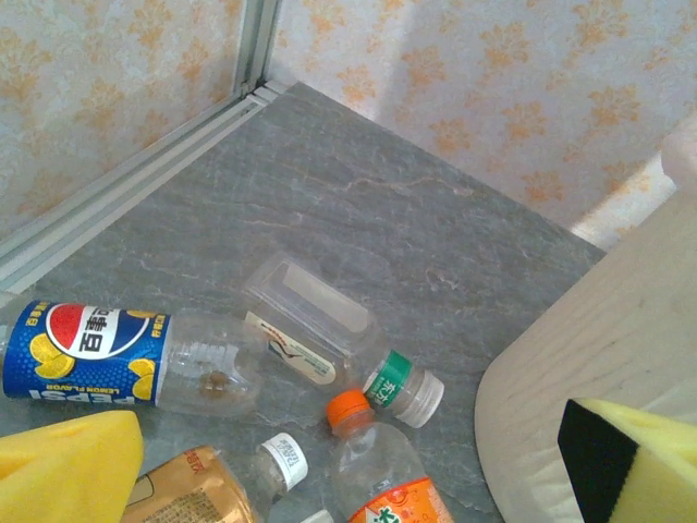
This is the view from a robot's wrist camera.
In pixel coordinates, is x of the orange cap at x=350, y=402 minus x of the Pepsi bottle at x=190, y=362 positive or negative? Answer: positive
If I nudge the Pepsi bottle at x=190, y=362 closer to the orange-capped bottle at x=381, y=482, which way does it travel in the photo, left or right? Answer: right
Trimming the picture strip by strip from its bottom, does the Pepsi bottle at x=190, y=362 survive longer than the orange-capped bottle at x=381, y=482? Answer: yes
